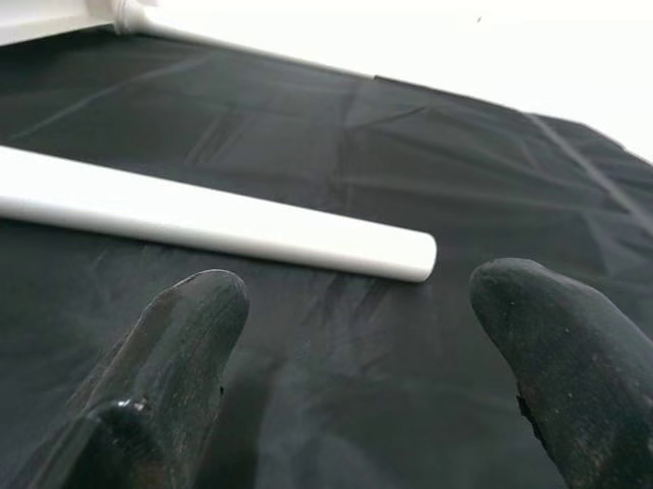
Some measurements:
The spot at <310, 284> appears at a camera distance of 7.3 inches.
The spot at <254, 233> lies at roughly 7.6 inches from the camera.
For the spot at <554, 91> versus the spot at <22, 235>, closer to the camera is the spot at <22, 235>.
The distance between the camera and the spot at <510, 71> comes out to 24.2 inches.
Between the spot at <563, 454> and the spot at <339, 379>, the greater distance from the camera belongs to the spot at <339, 379>.
